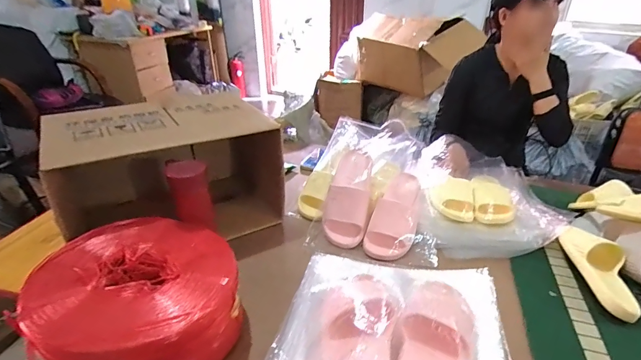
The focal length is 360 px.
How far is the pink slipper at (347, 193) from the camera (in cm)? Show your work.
Edges: (356, 150), (339, 247)
True span parallel to the image plane: about 22.6 cm
Apparent span = sqrt((356 - 339)^2 + (247 - 150)^2) = 98 px
Depth = focal length * true span / apparent span = 360 * 22.6 / 98 = 83.0 cm
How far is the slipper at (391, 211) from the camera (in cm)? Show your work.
Edges: (409, 173), (380, 260)
True span parallel to the image plane: about 21.2 cm
Apparent span = sqrt((409 - 380)^2 + (260 - 173)^2) = 92 px
Depth = focal length * true span / apparent span = 360 * 21.2 / 92 = 83.0 cm
